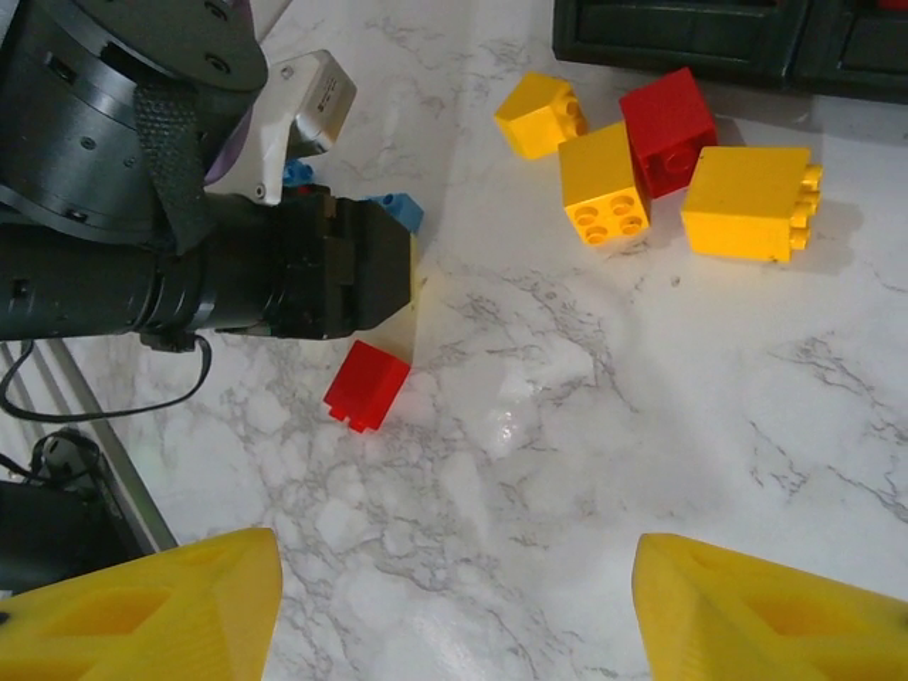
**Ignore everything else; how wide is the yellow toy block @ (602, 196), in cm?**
3

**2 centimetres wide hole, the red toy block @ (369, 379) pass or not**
No

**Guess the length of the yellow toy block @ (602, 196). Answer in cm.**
5

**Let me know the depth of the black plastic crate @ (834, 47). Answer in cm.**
20

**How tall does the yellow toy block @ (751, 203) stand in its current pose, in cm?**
3

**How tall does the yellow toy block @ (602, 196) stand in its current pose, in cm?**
3

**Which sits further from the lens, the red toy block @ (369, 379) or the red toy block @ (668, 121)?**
red toy block @ (369, 379)

